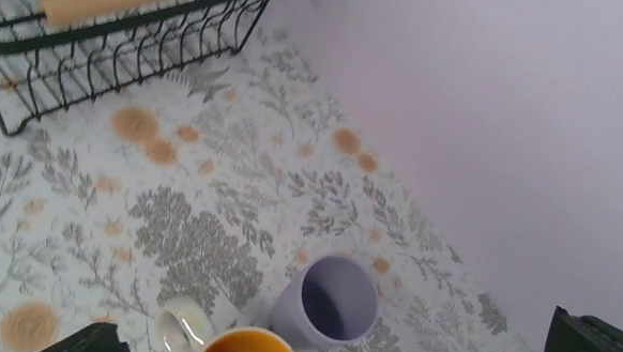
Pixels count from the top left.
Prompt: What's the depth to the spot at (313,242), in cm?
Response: around 53.0 centimetres

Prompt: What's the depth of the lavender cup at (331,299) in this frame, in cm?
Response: around 46.2 centimetres

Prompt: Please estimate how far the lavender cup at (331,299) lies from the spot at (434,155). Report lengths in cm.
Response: around 22.8 centimetres

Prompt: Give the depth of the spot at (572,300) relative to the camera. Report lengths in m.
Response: around 0.515 metres

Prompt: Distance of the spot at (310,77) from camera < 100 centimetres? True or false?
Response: true

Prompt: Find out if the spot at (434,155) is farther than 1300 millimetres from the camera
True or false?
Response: false

